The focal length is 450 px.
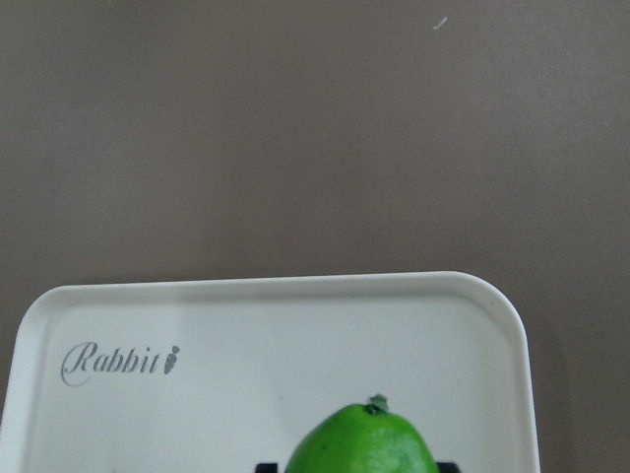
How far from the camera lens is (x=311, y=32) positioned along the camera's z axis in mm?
306

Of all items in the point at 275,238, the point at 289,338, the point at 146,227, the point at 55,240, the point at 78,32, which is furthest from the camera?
the point at 78,32

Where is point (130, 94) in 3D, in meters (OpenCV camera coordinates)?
(-0.140, -0.106, 0.343)

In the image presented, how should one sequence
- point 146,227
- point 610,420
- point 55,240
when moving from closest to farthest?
point 610,420, point 146,227, point 55,240

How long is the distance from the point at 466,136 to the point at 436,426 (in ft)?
0.51

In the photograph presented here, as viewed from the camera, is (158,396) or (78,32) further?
(78,32)

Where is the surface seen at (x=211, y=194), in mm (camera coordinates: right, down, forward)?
(-69, -26, 298)

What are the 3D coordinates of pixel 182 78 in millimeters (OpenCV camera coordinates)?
(-97, -114, 331)

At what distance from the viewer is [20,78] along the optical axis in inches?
15.24

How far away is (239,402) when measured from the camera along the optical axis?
0.836ft

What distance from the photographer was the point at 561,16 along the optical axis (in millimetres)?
257

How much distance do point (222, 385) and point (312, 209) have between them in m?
0.11

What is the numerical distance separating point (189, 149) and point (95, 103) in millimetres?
101

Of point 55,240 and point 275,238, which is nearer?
point 275,238

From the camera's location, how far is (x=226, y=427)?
0.25 meters

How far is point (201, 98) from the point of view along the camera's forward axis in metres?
0.32

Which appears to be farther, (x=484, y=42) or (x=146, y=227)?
(x=146, y=227)

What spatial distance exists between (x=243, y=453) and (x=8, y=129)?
32.4 centimetres

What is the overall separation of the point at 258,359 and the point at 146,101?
0.681 feet

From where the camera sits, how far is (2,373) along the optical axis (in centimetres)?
31.2

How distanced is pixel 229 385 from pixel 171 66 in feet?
0.76

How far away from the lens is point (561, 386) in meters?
0.21

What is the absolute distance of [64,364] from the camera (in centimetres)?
29.7
